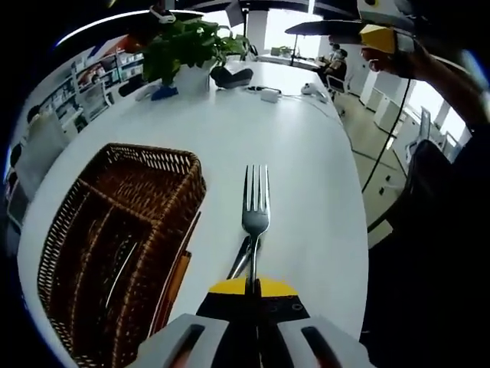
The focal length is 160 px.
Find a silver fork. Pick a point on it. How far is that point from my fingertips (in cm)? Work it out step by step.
Where the fingertips would meet: pixel (250, 261), depth ≈ 12.4 cm
Silver fork: pixel (256, 211), depth ≈ 13.9 cm
Forward = object depth − fingertip depth = 13.9 − 12.4 = 1.5 cm
Right of the fingertips ≈ 0.4 cm
Down from the fingertips ≈ -4.0 cm
Total distance = √(forward² + right² + down²) = √(1.5² + 0.4² + (-4.0)²) = 4.3 cm
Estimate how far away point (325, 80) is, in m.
1.90
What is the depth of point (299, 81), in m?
0.68
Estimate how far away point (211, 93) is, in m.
0.47
